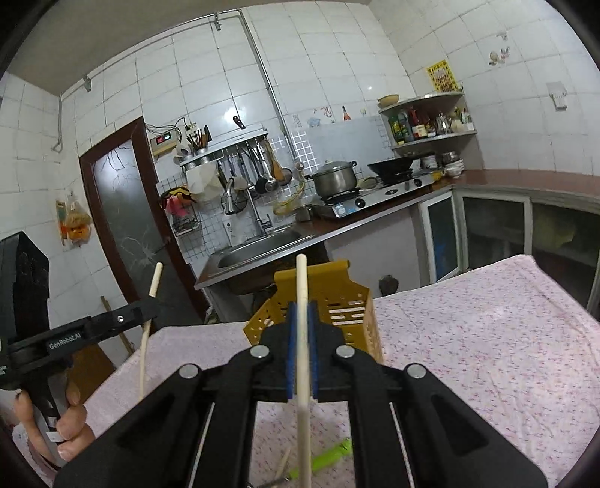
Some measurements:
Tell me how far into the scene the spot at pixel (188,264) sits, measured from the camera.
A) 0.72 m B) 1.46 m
B) 1.46 m
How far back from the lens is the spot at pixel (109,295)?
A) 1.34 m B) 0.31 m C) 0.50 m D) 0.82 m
A) 1.34 m
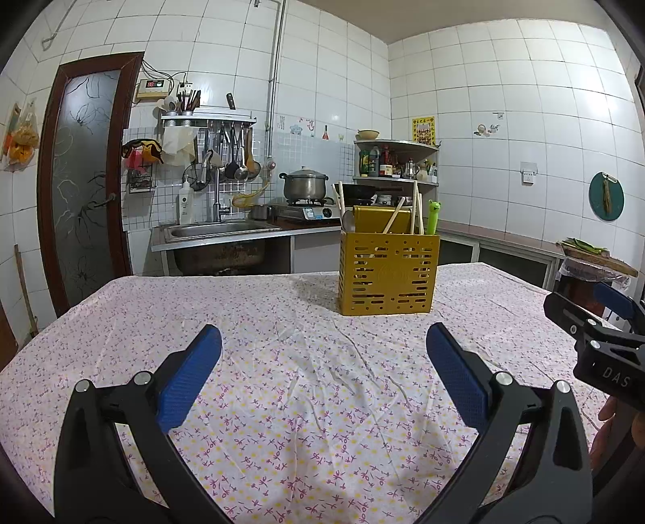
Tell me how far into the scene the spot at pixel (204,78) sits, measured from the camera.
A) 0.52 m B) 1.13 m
B) 1.13 m
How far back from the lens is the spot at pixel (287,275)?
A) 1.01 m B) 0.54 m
B) 0.54 m
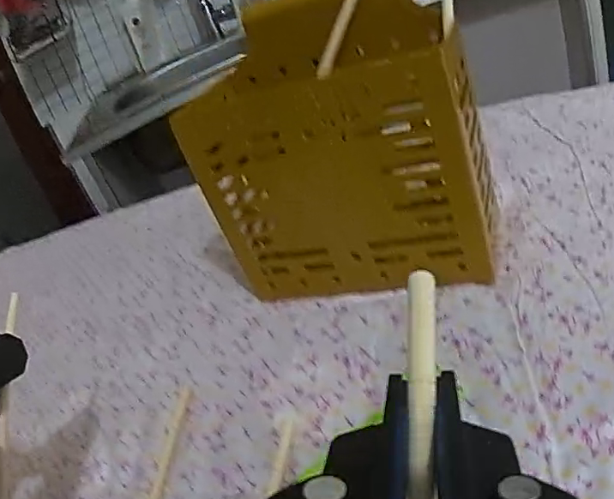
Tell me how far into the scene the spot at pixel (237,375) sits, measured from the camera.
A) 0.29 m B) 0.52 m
A) 0.29 m
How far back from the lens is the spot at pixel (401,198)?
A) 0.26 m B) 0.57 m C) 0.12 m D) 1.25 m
A) 0.26 m
